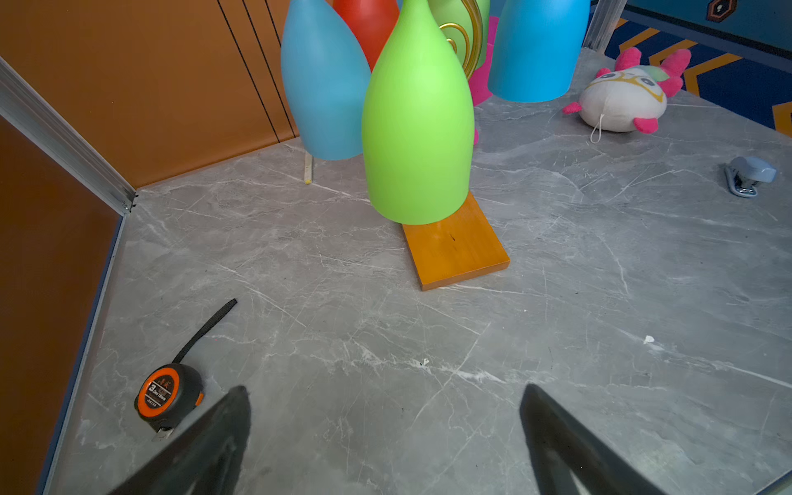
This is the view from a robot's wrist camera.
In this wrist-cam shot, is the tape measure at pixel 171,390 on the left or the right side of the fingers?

Confirmed: left.

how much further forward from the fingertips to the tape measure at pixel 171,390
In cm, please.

I'd say 14.0 cm.

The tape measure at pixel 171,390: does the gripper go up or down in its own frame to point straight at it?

Move down.

